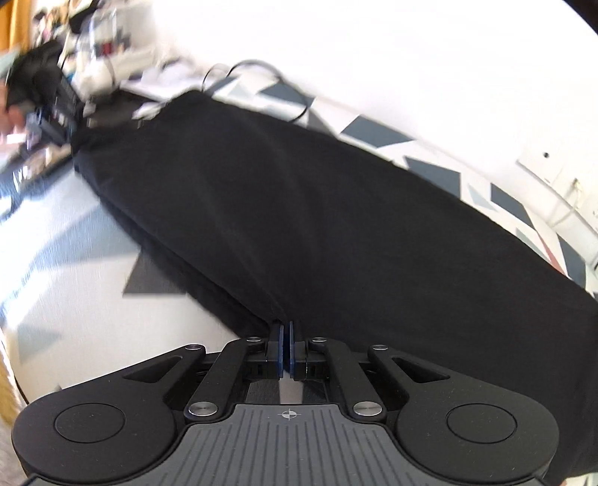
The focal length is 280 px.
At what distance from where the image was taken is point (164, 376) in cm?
7.0

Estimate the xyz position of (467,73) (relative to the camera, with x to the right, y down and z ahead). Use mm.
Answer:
(289, -297, 302)

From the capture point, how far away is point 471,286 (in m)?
0.232

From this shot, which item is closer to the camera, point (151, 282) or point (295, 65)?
point (151, 282)

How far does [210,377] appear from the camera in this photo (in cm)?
7.0

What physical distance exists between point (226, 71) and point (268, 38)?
0.132 meters

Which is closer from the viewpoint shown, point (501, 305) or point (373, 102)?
point (501, 305)

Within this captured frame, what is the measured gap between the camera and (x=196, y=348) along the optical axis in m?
0.087

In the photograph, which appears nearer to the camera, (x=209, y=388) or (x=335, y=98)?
(x=209, y=388)

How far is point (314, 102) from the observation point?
1.527 feet

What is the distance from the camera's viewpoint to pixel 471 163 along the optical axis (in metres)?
0.396

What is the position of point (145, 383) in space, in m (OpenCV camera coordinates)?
(-0.038, 0.033, 0.064)

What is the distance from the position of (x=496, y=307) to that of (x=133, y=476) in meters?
0.304

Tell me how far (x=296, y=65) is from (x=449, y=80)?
28.8 cm

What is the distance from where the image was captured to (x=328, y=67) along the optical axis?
1.403 ft

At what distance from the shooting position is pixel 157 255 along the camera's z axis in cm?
22.4

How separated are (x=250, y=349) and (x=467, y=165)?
1.635 ft
